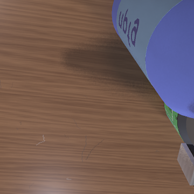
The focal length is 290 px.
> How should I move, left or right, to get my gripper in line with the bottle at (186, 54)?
right
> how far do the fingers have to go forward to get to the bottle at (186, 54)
0.6 centimetres
